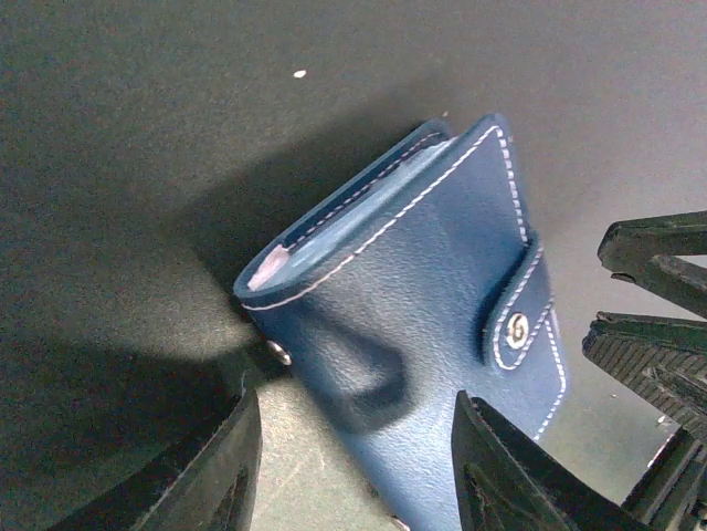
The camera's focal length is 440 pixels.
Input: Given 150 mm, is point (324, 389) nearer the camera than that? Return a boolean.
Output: True
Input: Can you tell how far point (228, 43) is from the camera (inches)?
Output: Depth: 3.3 in.
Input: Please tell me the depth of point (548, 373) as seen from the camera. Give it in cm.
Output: That's 13.7 cm.
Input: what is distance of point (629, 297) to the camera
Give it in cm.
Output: It's roughly 22.2 cm from the lens.
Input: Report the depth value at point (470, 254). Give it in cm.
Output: About 10.3 cm from the camera.
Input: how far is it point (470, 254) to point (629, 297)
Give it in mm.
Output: I'd say 167 mm.
